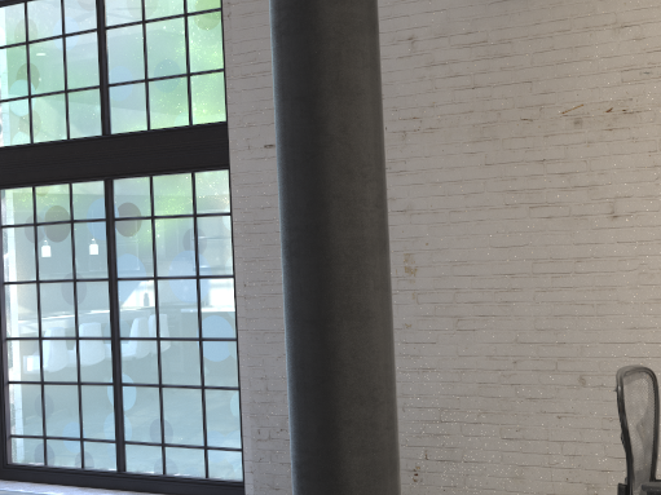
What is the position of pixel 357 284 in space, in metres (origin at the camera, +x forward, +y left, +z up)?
(5.35, -0.12, -0.17)

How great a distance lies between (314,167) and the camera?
5334mm

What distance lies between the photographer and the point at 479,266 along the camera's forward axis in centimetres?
648

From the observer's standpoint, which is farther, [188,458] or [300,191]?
[188,458]

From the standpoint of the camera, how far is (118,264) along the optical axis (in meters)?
8.09

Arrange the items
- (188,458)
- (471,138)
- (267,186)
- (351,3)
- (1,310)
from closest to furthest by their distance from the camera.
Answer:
(351,3), (471,138), (267,186), (188,458), (1,310)

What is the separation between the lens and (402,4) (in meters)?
6.66

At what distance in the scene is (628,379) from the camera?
15.8 feet

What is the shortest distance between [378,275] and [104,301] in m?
3.31

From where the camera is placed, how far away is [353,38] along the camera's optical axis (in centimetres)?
536

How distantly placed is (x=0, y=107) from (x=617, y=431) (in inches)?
201

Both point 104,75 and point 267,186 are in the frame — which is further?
point 104,75

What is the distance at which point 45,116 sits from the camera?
329 inches

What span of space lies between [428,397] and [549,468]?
2.55 ft

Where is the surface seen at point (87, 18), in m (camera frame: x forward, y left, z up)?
(8.16, 1.75, 1.65)

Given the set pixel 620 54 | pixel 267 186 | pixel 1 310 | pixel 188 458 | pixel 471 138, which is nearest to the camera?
pixel 620 54

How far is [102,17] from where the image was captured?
8.07 metres

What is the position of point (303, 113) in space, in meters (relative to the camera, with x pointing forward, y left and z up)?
(5.35, 0.13, 0.63)

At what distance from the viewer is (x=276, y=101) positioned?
5.50 m

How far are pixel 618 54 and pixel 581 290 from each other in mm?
1258

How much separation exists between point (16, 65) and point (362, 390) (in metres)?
4.51

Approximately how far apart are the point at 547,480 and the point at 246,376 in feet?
6.50

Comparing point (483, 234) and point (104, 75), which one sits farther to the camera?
point (104, 75)
